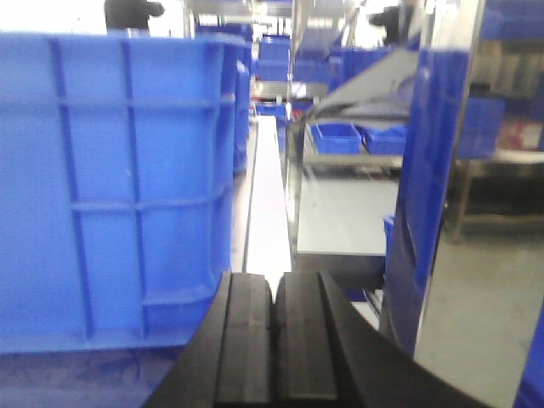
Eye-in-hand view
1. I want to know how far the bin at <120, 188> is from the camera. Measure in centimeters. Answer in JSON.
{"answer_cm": 20.3}
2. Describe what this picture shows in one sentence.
A dark gripper points into a blurry, low-angle scene with a large blue plastic container on the left and metallic-looking frames and more blue items behind and to the right.
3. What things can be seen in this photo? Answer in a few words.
Blue plastic containers, metallic-looking frames, dark gripper
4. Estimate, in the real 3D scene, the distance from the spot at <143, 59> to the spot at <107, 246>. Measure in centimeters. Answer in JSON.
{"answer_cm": 9.2}
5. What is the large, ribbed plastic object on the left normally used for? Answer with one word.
Storage
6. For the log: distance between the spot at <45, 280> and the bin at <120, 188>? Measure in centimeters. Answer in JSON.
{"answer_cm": 6.1}
